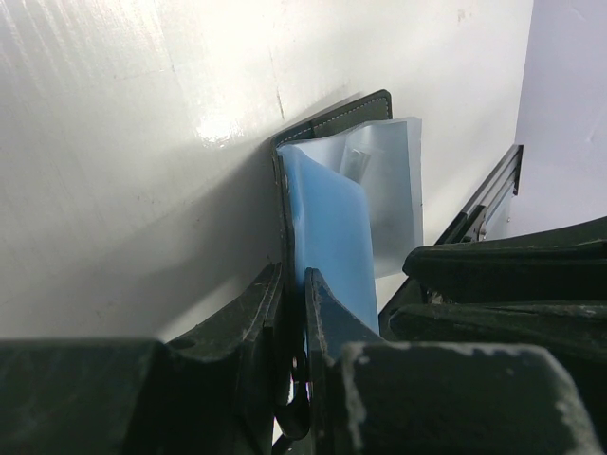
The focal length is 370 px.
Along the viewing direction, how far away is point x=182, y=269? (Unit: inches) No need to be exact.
Approx. 6 in.
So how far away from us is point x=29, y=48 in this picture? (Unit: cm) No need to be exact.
Approx. 9 cm.
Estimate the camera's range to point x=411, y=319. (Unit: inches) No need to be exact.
Approx. 5 in.
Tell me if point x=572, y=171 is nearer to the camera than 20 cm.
Nope.
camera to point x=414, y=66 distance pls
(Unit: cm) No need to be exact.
Approx. 26 cm.
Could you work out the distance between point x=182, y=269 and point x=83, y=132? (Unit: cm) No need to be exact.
Approx. 6 cm.
